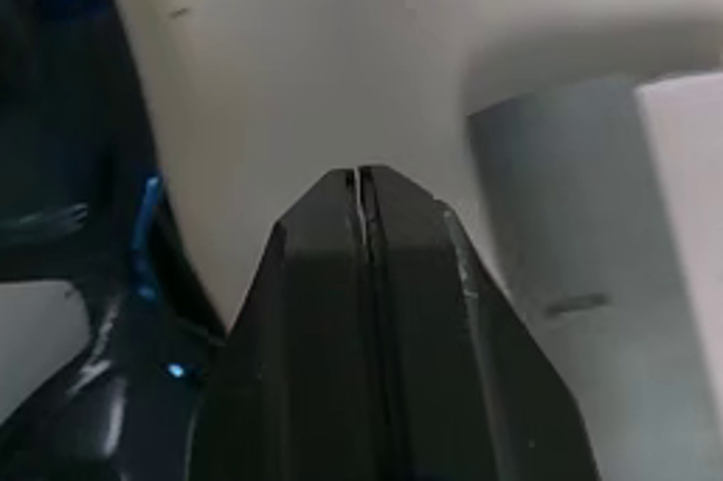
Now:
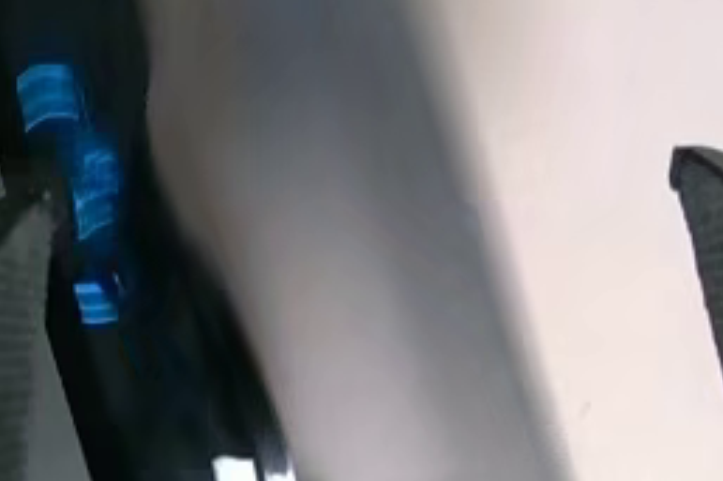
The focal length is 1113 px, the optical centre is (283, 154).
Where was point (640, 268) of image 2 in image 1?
out of view
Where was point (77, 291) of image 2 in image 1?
out of view
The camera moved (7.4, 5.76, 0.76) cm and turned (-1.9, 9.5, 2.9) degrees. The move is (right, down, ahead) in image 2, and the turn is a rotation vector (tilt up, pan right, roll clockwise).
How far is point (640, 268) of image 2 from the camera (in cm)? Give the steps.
In image 1: out of view, so can't triangulate
Depth by eye ~ 23.1 cm
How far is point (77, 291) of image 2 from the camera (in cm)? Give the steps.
In image 1: out of view, so can't triangulate
Depth by eye ~ 17.0 cm
